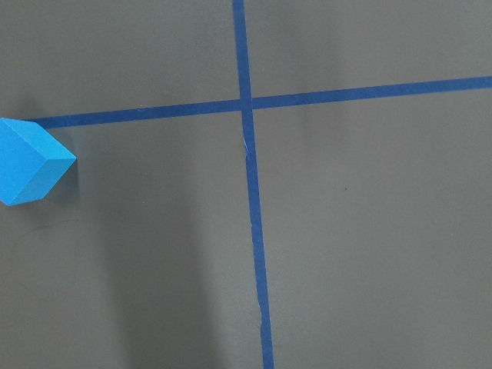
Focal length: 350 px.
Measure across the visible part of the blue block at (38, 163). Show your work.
Real span ≈ 6.6 cm
Edges: (38, 124), (38, 200)
Apparent span = 200 - 124 = 76 px
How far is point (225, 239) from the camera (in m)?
0.331
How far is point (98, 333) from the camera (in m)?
0.338
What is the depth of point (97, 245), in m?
0.331
